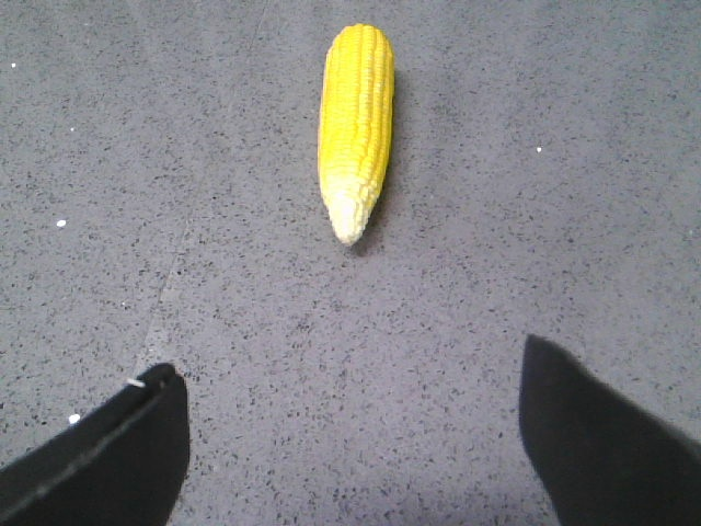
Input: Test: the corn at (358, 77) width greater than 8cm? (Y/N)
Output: N
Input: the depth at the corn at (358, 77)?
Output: The corn at (358, 77) sits about 35.4cm away.
